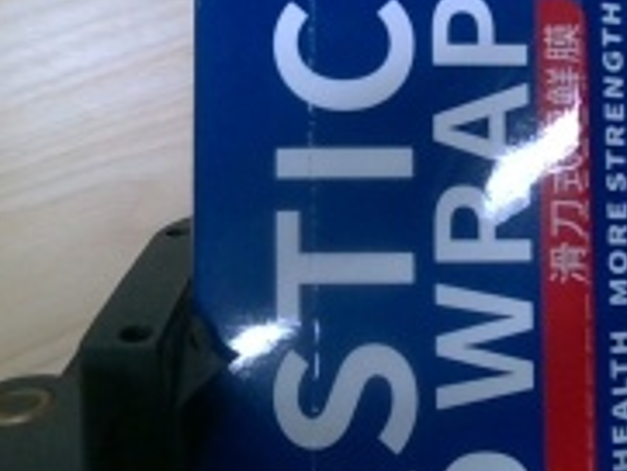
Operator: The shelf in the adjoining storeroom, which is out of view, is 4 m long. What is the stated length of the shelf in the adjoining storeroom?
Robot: 4 m
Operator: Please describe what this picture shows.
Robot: The picture shows a close view of a blue box with large white lettering and a red stripe, beside a black mechanical part and in front of a pale, wood-grained surface.
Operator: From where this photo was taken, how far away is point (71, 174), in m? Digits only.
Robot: 0.212
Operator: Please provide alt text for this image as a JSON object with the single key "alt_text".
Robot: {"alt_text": "Close-up of a blue box with large white sideways lettering and a red stripe, next to a black mechanical part and a pale wood-grained surface."}
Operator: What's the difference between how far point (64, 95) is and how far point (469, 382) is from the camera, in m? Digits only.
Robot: 0.127
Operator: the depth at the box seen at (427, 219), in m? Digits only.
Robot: 0.082
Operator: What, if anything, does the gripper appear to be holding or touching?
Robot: Apparently a blue box
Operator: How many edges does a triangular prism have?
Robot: A triangular prism has nine edges.
